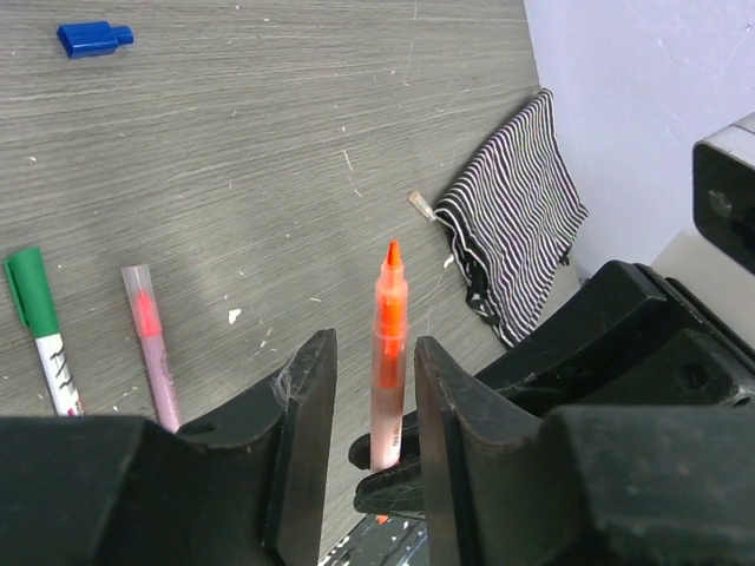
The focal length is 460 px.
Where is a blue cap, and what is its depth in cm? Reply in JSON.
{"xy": [92, 38], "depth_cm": 23.0}
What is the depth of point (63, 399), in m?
0.218
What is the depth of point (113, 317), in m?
0.243
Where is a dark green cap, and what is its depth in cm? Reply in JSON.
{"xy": [25, 268], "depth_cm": 20.9}
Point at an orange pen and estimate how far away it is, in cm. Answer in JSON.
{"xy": [392, 313], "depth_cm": 11.9}
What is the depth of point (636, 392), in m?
0.138
